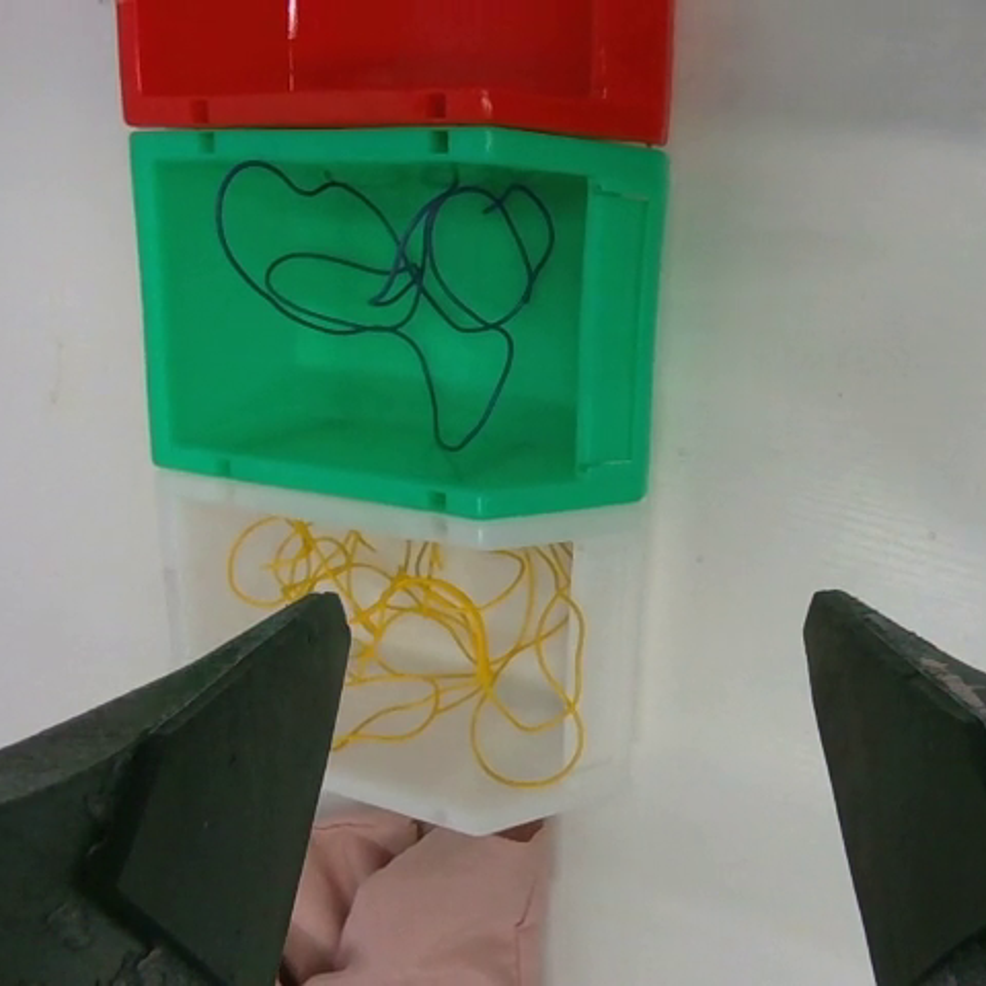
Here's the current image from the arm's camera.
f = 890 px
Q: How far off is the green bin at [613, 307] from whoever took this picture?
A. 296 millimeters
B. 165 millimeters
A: A. 296 millimeters
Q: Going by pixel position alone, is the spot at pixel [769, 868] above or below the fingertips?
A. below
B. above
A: A. below
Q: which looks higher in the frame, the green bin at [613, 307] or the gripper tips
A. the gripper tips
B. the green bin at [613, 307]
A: B. the green bin at [613, 307]
